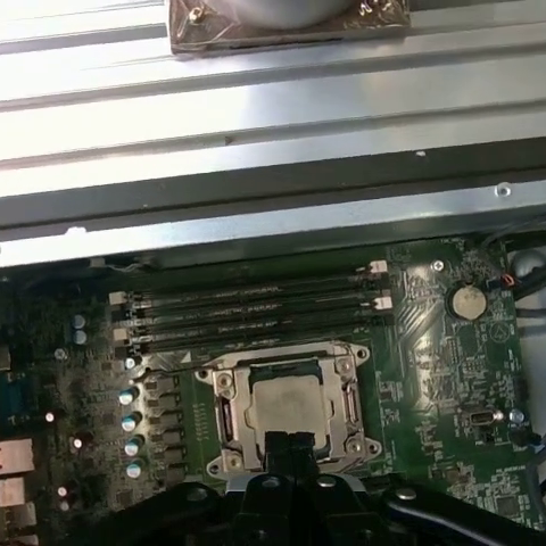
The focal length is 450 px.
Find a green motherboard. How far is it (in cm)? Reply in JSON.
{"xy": [121, 353], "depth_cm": 24.7}
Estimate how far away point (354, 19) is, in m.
0.294
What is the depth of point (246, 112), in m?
0.299
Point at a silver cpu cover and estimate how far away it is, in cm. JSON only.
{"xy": [298, 387], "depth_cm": 25.7}
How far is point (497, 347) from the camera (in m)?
0.269
